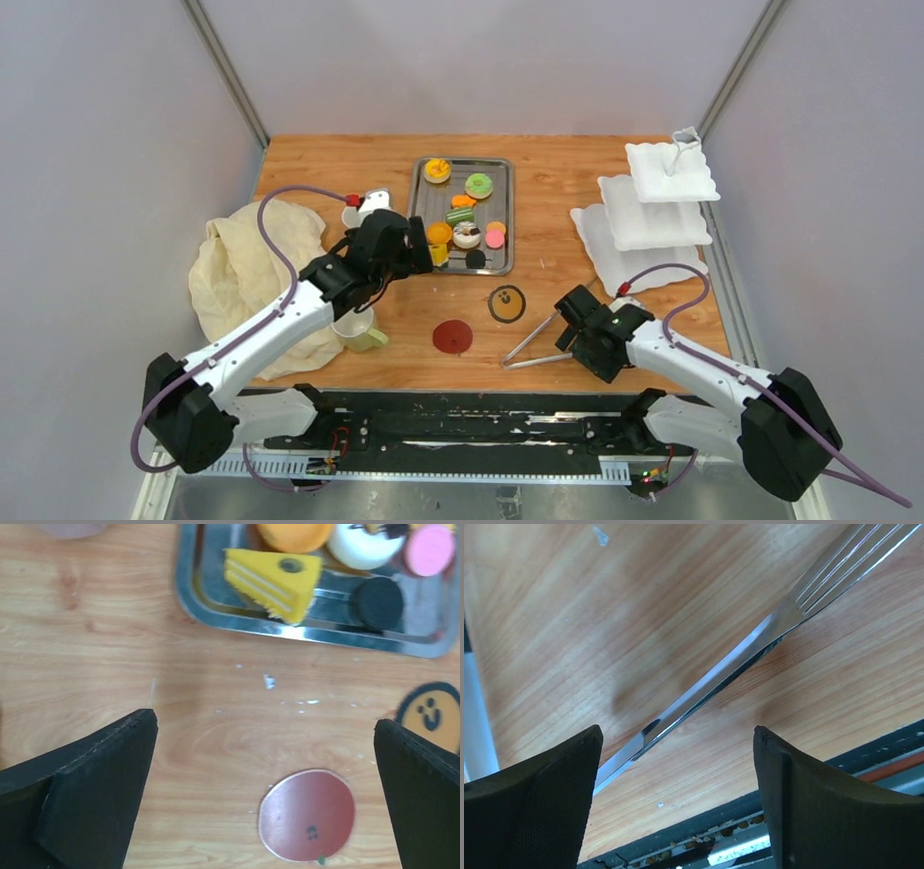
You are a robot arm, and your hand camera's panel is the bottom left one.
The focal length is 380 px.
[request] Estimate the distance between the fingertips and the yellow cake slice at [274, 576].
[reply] About 15.3 centimetres.
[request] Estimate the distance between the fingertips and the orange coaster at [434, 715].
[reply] About 25.8 centimetres.
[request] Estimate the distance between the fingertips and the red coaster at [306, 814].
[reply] About 20.3 centimetres.
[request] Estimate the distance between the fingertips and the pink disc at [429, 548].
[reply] About 26.9 centimetres.
